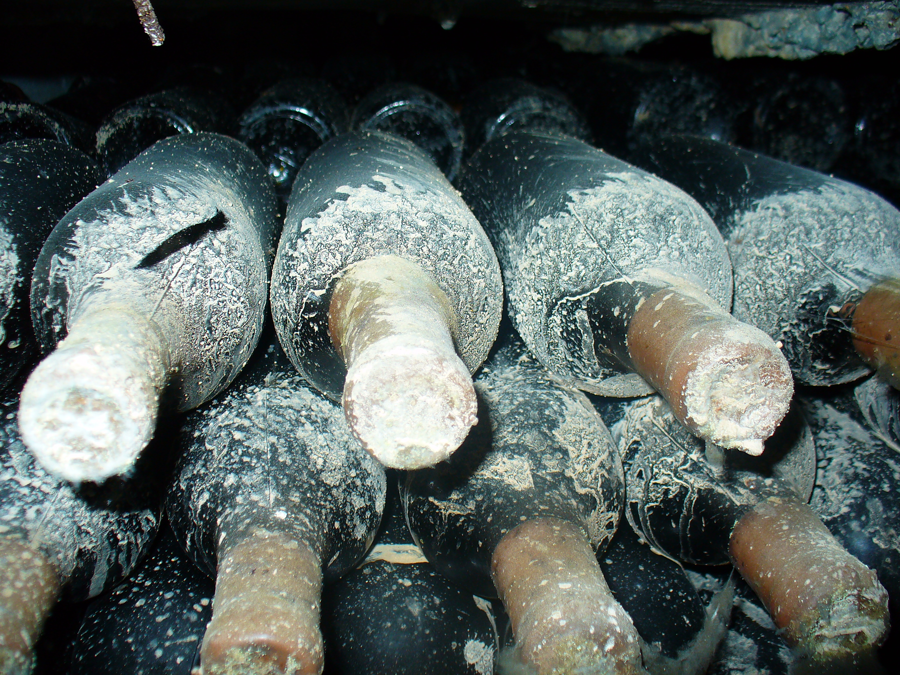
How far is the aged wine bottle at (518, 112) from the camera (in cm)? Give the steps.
Opposite edges: (465, 135), (586, 122)
Real size ≈ 10.4 cm
Size in the image = √((586 − 465)² + (135 − 122)²) = 122 px
Focal length ≈ 960 px
Distance from the camera = focal length × real size ÷ size in the image = 960 × 10.4 ÷ 122 = 81.8 cm
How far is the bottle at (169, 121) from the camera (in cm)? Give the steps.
Opposite edges: (96, 149), (228, 103)
Real size ≈ 12.3 cm
Size in the image = √((228 − 96)² + (149 − 103)²) = 140 px
Distance from the camera = focal length × real size ÷ size in the image = 960 × 12.3 ÷ 140 = 84.3 cm
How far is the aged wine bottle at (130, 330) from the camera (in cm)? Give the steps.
Opposite edges: (17, 418), (276, 197)
Real size ≈ 13.3 cm
Size in the image = √((276 − 17)² + (418 − 197)²) = 340 px
Distance from the camera = focal length × real size ÷ size in the image = 960 × 13.3 ÷ 340 = 37.6 cm
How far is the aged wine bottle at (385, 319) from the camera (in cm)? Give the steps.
Opposite edges: (385, 132), (387, 466)
Real size ≈ 12.7 cm
Size in the image = √((387 − 385)² + (466 − 132)²) = 334 px
Distance from the camera = focal length × real size ÷ size in the image = 960 × 12.7 ÷ 334 = 36.5 cm
